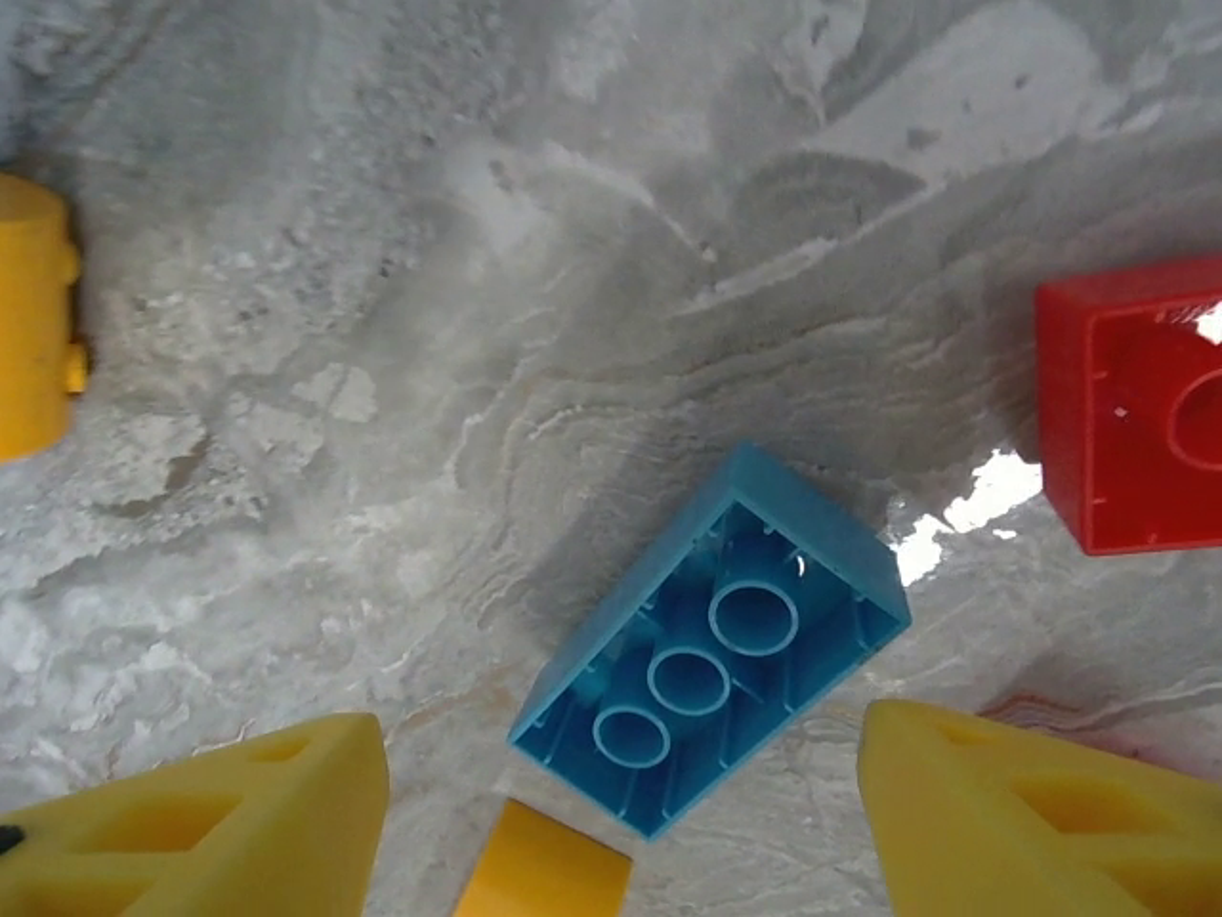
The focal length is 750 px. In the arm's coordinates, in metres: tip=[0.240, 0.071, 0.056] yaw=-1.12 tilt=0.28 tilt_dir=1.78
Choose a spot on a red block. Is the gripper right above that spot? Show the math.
Red block: at (1131, 371)
Going straight down, the gripper lands at: (665, 623)
Error right in the image ≈ 0.055 m
Error up in the image ≈ 0.045 m
Image right, in the arm's axes = (cos(yaw), sin(yaw)) = (cos(-1.12), sin(-1.12)) = (0.436, -0.900)
Image up, in the arm's axes = (-sin(yaw), cos(yaw)) = (0.900, 0.436)
Move = error right × image right + error up × image up = 0.055 × (0.436, -0.900) + 0.045 × (0.900, 0.436) = (0.064, -0.030) m
Goal = tip + move = (0.240, 0.071) + (0.064, -0.030) = (0.304, 0.041) m
Length of the move = √(0.064² + (-0.030)²) = 0.071 m
Lined up (within 0.02 m)? 0.071 ≥ 0.02, so no
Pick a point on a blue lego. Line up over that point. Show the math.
Blue lego: at (766, 593)
Going straight down, the gripper lands at: (665, 623)
Error right in the image ≈ 0.016 m
Error up in the image ≈ 0.005 m
Image right, in the arm's axes = (cos(yaw), sin(yaw)) = (cos(-1.12), sin(-1.12)) = (0.436, -0.900)
Image up, in the arm's axes = (-sin(yaw), cos(yaw)) = (0.900, 0.436)
Move = error right × image right + error up × image up = 0.016 × (0.436, -0.900) + 0.005 × (0.900, 0.436) = (0.011, -0.012) m
Goal = tip + move = (0.240, 0.071) + (0.011, -0.012) = (0.251, 0.059) m
Length of the move = √(0.011² + (-0.012)²) = 0.016 m
Lined up already (within 0.02 m)? 0.016 < 0.02, so yes
